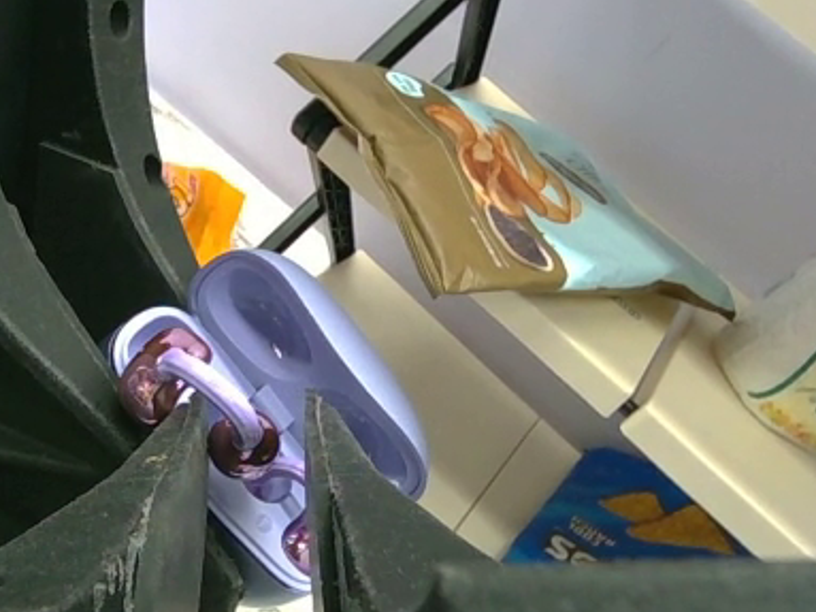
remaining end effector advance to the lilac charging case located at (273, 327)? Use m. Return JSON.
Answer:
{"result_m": 0.022}
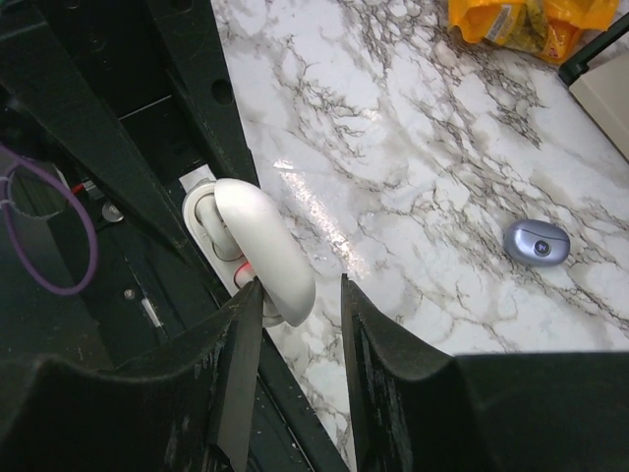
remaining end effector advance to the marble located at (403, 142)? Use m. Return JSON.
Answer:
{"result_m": 0.300}
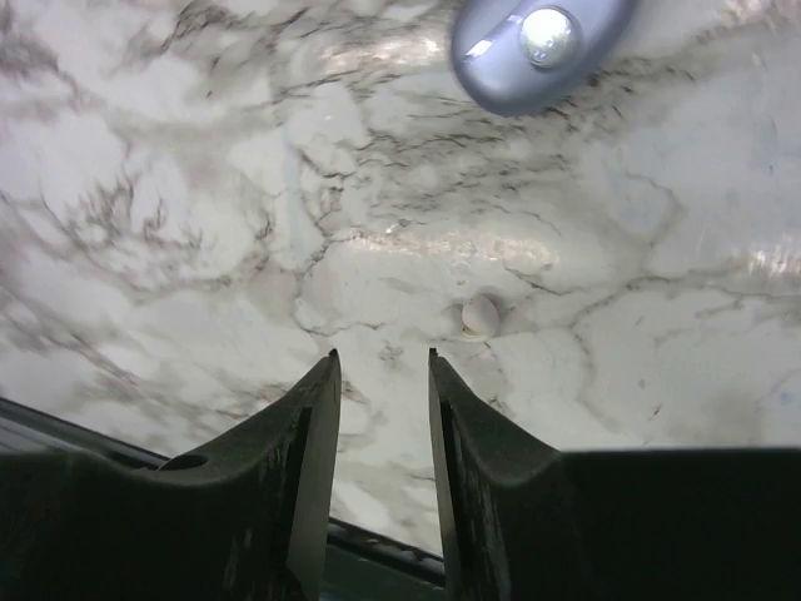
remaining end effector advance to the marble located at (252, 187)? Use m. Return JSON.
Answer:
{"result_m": 0.130}
